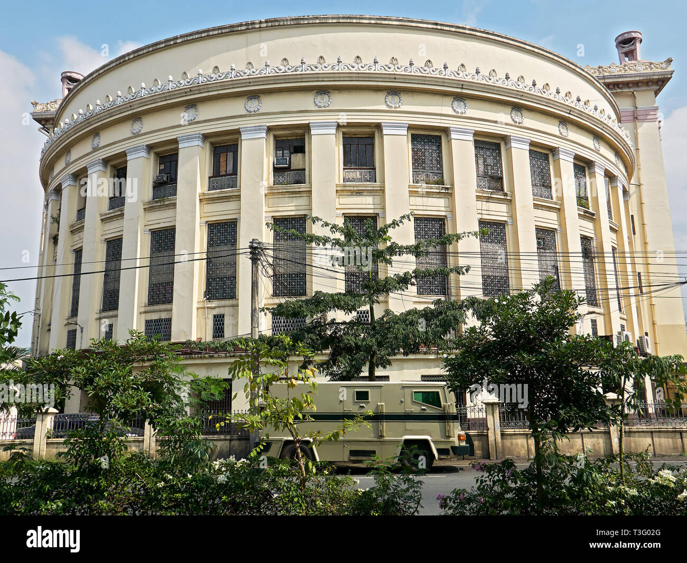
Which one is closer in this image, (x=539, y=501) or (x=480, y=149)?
(x=539, y=501)

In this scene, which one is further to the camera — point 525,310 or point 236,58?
point 236,58

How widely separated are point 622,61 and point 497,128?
19.3 meters

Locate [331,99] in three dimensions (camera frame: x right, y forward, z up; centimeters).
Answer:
(-53, 2352, 775)

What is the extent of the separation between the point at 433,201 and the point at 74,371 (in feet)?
61.9

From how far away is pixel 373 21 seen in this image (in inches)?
948

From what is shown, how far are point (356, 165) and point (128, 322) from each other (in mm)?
12057

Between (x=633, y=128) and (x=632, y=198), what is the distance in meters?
4.43

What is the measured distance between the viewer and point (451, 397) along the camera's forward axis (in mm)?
15328

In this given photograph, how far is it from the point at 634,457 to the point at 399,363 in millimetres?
14723

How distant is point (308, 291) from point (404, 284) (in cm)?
643

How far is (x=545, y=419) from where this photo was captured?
665 cm

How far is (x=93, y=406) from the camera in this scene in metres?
6.96

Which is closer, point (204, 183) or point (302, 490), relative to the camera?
point (302, 490)

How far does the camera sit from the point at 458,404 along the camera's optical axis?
18.4 m

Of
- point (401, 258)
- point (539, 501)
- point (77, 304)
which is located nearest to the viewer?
point (539, 501)

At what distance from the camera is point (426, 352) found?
70.7 feet

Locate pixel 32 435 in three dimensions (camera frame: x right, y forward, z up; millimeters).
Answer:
(-9997, 17766, -4969)

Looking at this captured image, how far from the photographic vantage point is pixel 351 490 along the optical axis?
7.15 m

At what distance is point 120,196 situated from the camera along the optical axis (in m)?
26.8

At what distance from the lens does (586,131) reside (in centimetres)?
2750

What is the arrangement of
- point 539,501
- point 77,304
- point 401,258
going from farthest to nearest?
point 77,304 → point 401,258 → point 539,501

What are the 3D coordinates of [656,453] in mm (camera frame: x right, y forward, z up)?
(9613, 16969, -5297)
